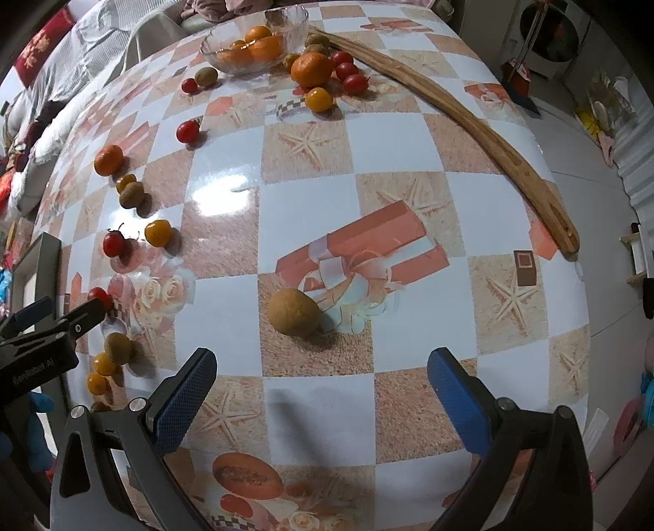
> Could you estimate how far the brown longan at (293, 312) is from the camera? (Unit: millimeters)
123 millimeters, roughly.
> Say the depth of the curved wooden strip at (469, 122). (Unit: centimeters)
About 14.5 centimeters.
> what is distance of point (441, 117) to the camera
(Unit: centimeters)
Looks like 16.1 centimeters.
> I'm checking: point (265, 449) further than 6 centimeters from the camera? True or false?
true
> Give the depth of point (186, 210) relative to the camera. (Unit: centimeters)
Its depth is about 16.9 centimeters.
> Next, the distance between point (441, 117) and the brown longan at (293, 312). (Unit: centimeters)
Just about 19.5 centimeters.
